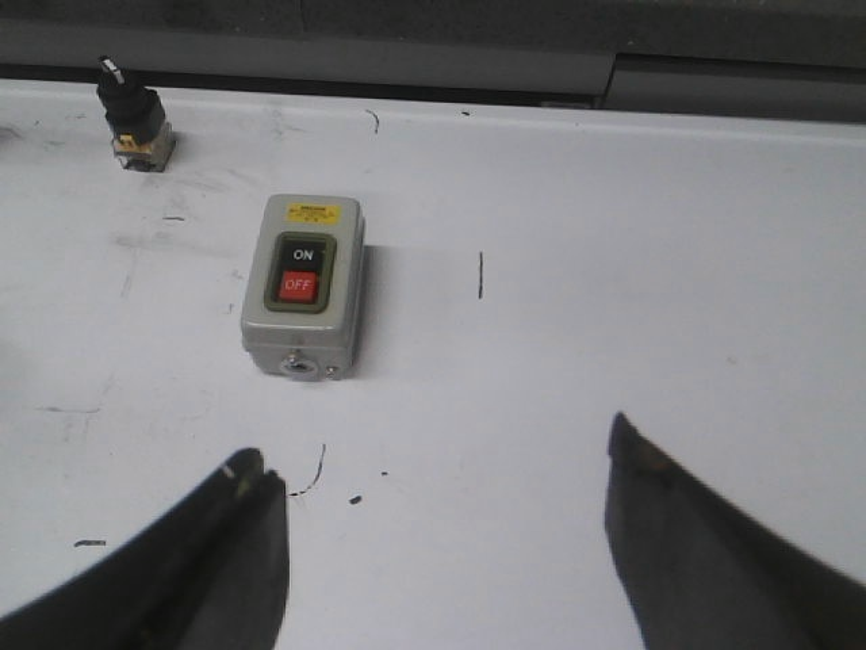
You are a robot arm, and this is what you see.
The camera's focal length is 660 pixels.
Relative to my fingers, the grey switch box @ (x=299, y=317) is on my left.
The approach-axis offset between the TCP and the grey switch box is 22.3 centimeters.
